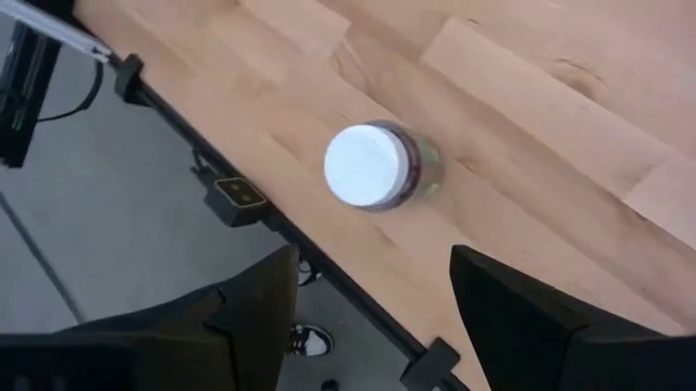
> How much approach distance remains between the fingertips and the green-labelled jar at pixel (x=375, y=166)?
10.5 cm.
